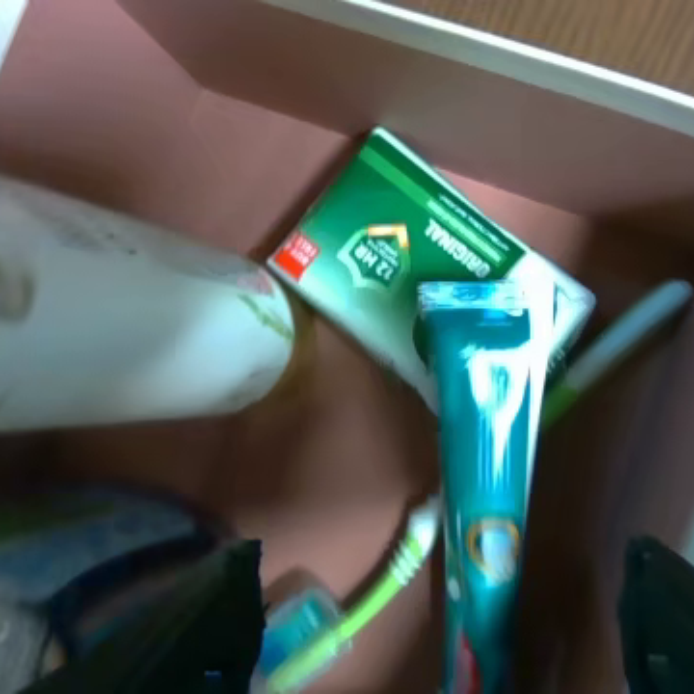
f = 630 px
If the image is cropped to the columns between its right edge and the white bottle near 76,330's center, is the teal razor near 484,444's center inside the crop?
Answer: yes
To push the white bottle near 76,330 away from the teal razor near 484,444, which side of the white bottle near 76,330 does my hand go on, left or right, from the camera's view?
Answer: right
